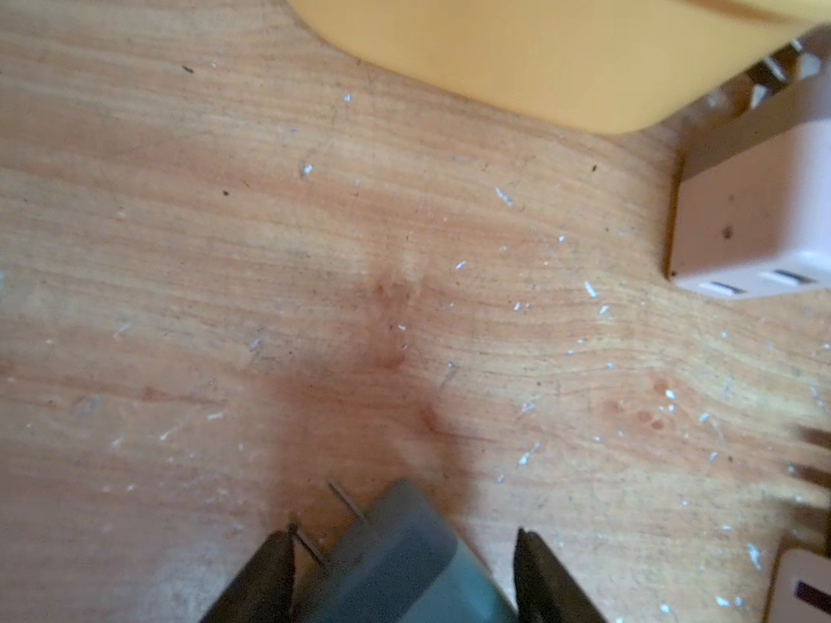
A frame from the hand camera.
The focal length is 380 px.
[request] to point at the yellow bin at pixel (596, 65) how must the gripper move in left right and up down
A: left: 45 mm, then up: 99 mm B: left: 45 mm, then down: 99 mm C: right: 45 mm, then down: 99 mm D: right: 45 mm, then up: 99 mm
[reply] D
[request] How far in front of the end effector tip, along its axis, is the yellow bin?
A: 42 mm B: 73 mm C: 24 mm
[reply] A
